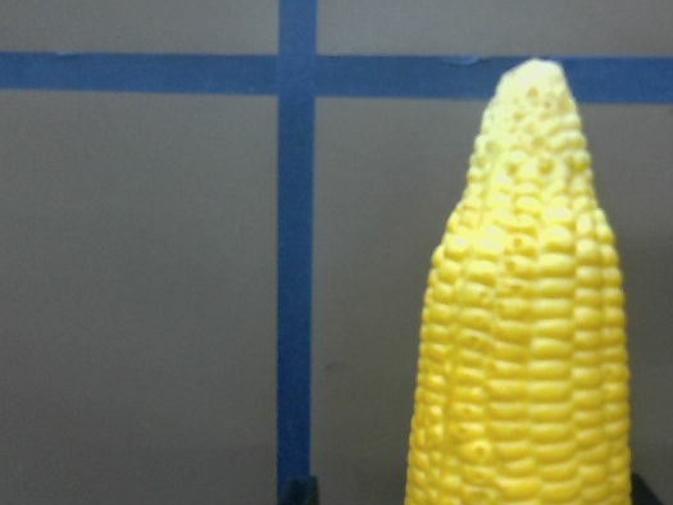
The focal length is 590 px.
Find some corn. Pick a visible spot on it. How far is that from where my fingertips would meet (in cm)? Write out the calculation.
Where the fingertips would meet: pixel (459, 499), depth ≈ 16.0 cm
Corn: pixel (526, 401), depth ≈ 11.2 cm
Ahead = object depth − fingertip depth = 11.2 − 16.0 = -4.8 cm
Right of the fingertips ≈ 0.9 cm
Down from the fingertips ≈ -3.6 cm
Distance = √(ahead² + right² + down²) = √((-4.8)² + 0.9² + (-3.6)²) = 6.1 cm
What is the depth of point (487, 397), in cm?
11.4
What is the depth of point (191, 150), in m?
0.154
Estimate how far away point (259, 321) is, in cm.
15.9
